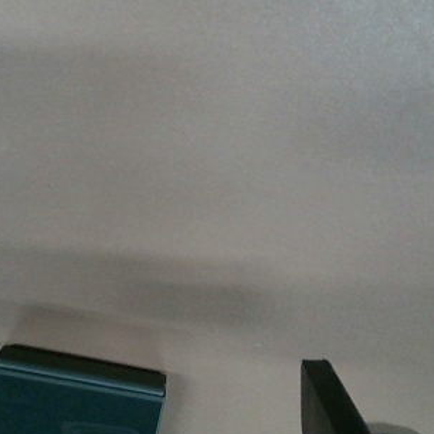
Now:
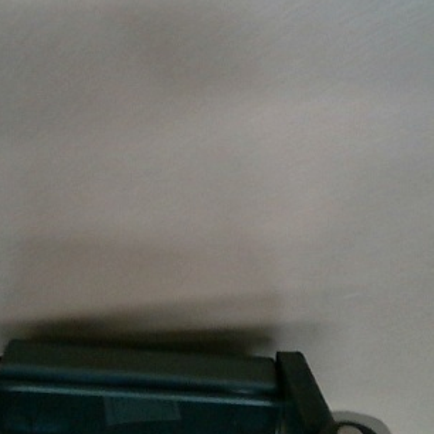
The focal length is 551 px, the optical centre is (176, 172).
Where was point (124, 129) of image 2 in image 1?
[127, 218]
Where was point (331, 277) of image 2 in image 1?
[243, 330]
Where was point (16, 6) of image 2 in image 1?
[76, 139]
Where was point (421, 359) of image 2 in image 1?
[298, 396]
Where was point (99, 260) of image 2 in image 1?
[99, 295]
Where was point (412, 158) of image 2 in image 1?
[301, 263]
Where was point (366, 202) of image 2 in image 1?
[270, 285]
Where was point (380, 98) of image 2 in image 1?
[284, 224]
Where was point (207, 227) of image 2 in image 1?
[169, 286]
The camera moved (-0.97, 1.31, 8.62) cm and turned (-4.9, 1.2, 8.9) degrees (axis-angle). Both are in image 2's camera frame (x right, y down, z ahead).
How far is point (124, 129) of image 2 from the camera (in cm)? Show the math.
Match in image 1: (127, 218)
Lens distortion: small
Corrected for the turn = (127, 218) rotated by (4.9, -1.2, -8.9) degrees = (120, 179)
Shift in y = 179 − 129 = 50 px
Pixels from centre = 179 − 172 = 7 px
Depth = (focal length × move down − pixels from centre × move ahead) ÷ shift = (551 × 1.31 − 7 × 8.62) ÷ 50 = (721.81 − 60.34) ÷ 50 = 661.47 ÷ 50 = 13.2 cm
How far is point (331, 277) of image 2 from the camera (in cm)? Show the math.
Match in image 1: (243, 330)
Lens distortion: small
Corrected for the turn = (243, 330) rotated by (4.9, -1.2, -8.9) degrees = (250, 269)
Shift in x = 250 − 331 = -81 px
Pixels from centre = 250 − 176 = 74 px
Depth = (focal length × move right − pixels from centre × move ahead) ÷ shift = (551 × (-0.97) − 74 × 8.62) ÷ (-81) = (-534.47 − 637.88) ÷ (-81) = -1172.35 ÷ (-81) = 14.5 cm
